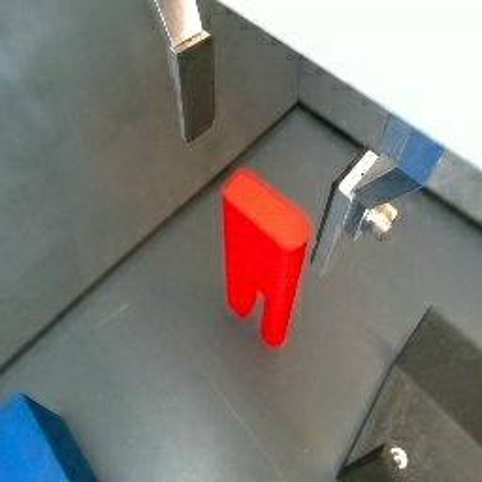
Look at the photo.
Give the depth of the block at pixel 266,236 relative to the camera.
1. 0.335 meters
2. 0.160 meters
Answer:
2
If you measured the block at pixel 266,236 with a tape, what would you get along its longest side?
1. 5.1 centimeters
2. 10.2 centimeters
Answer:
2
